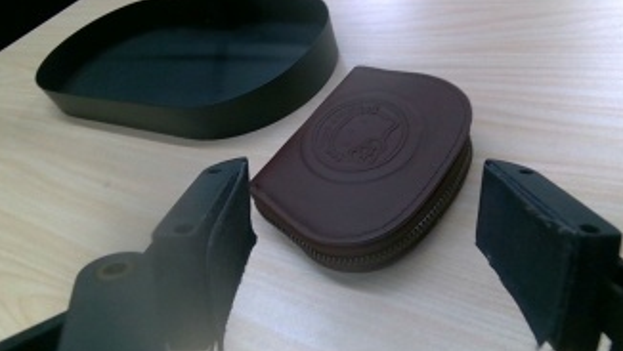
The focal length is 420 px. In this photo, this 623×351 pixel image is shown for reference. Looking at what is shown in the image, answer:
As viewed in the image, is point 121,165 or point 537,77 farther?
point 121,165

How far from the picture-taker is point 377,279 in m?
0.181

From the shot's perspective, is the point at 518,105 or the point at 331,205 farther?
the point at 518,105

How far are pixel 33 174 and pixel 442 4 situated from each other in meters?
0.342

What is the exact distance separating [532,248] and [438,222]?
11.3cm

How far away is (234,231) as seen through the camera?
89 millimetres

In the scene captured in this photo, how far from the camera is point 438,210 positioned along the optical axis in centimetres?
18.0

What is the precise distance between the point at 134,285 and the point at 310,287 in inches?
5.15

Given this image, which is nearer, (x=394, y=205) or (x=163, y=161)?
(x=394, y=205)

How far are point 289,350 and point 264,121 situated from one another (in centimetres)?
15.0

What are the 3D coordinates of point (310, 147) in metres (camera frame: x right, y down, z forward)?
(0.000, -0.014, 0.206)

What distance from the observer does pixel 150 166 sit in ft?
0.933

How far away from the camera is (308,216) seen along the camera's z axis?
7.15 inches

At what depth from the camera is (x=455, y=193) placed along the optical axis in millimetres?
192

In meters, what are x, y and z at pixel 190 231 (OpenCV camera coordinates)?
(-0.020, 0.009, 0.071)

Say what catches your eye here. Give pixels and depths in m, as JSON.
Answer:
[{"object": "brown zipped leather pouch", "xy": [371, 159], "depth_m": 0.190}, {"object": "black oval tray", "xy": [304, 67], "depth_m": 0.271}]

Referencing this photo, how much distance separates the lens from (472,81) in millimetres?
250

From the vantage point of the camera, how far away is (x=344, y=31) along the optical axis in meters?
0.334
